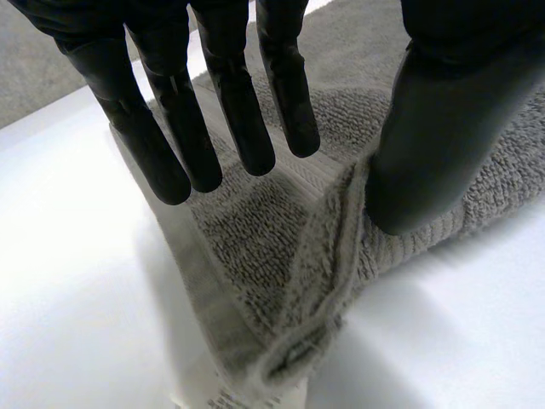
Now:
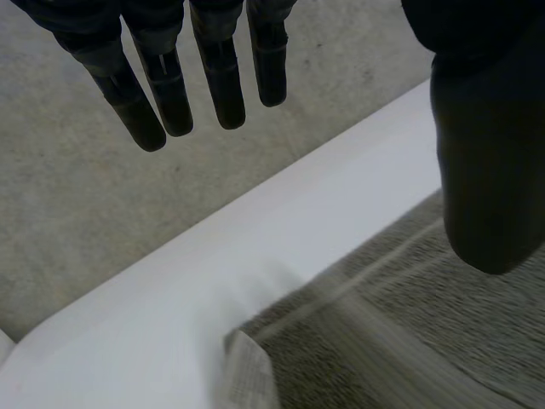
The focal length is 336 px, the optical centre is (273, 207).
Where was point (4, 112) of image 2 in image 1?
out of view
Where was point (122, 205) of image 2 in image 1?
out of view
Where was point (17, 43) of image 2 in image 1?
out of view
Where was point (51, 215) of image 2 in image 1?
out of view
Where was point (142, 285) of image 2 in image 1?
[28, 135]
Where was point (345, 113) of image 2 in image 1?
out of view
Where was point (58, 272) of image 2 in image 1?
out of view
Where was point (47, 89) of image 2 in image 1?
out of view
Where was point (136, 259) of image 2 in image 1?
[21, 116]
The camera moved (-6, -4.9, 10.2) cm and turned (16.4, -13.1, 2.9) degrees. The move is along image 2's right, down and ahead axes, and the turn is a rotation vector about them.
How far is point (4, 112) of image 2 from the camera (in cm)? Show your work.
In image 1: out of view, so can't triangulate
Depth ≈ 47.9 cm
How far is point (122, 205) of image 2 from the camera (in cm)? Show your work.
In image 1: out of view, so can't triangulate
Depth ≈ 55.6 cm
